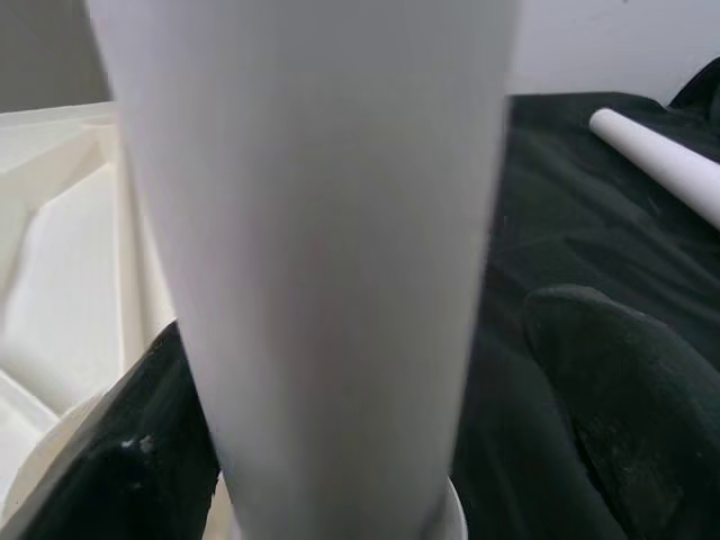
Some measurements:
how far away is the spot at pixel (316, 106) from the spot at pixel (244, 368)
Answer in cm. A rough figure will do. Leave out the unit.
3
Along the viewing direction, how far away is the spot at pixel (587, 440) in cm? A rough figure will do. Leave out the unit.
7
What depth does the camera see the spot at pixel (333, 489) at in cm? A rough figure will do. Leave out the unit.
6
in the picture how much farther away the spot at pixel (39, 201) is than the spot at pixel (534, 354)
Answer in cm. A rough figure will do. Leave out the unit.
18
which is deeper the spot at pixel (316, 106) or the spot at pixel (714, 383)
spot at pixel (714, 383)
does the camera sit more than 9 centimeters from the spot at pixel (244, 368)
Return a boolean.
False
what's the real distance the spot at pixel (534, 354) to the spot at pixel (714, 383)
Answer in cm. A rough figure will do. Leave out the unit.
4
